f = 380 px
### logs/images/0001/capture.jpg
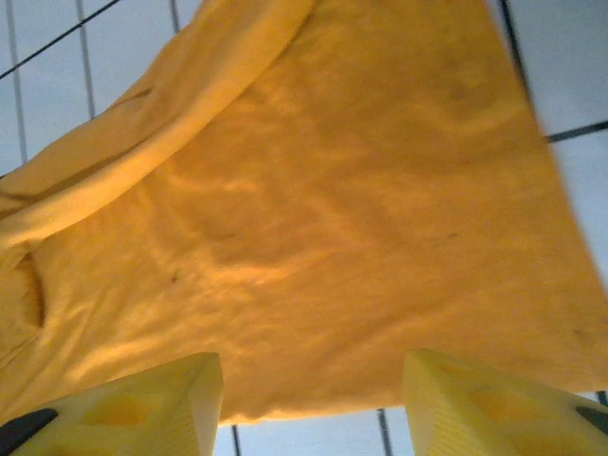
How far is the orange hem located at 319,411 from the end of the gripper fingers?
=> 14.1 centimetres
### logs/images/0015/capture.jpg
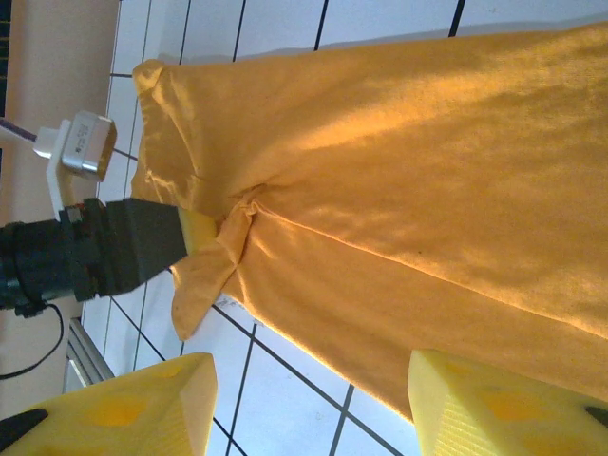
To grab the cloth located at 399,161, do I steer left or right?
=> right
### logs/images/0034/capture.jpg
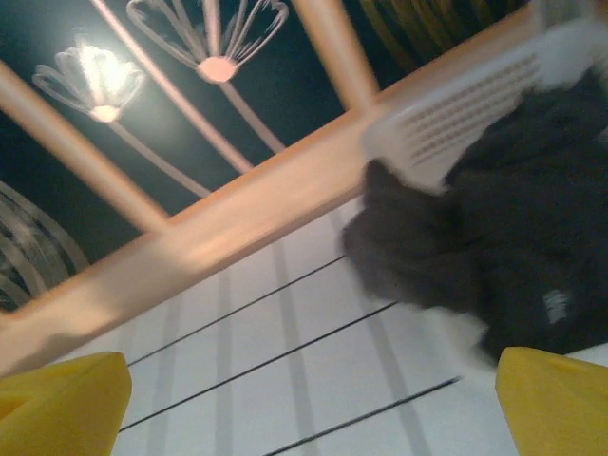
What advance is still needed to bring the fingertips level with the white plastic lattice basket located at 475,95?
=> 39.5 centimetres
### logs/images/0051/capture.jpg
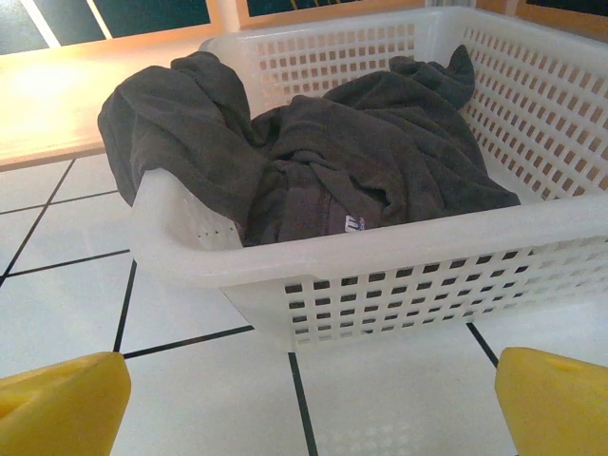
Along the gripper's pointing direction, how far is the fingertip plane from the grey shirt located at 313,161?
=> 16.0 centimetres
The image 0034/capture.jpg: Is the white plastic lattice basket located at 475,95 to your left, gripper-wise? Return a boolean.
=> false
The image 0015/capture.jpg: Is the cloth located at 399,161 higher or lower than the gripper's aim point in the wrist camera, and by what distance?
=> up: 1.3 centimetres
